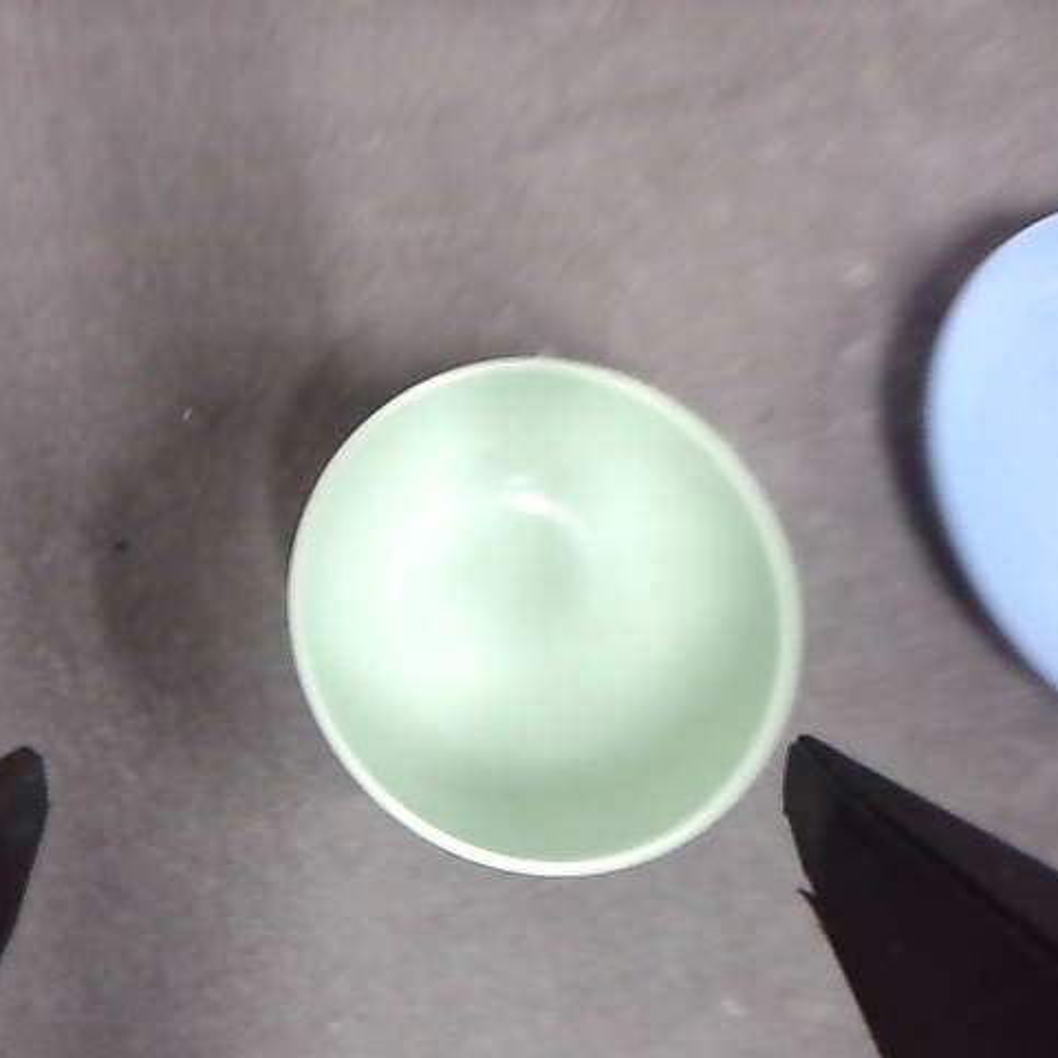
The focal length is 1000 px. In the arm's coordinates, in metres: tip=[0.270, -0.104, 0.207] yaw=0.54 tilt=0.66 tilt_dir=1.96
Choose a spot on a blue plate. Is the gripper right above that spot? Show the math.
Blue plate: pixel (1045, 444)
Spot straight below the gripper: (352, 808)
Gap right in the picture ≈ 0.238 m
Gap up in the picture ≈ 0.122 m
Picture right, in the arm's axes = (cos(yaw), sin(yaw)) = (cos(0.54), sin(0.54)) = (0.858, 0.514)
Picture up, in the arm's axes = (-sin(yaw), cos(yaw)) = (-0.514, 0.858)
Move = gap right × picture right + gap up × picture up = 0.238 × (0.858, 0.514) + 0.122 × (-0.514, 0.858) = (0.141, 0.227) m
New position = tip + move = (0.270, -0.104) + (0.141, 0.227) = (0.411, 0.123) m
Length of the move = √(0.141² + 0.227²) = 0.267 m
Lined up (within 0.02 m)? 0.267 ≥ 0.02, so no
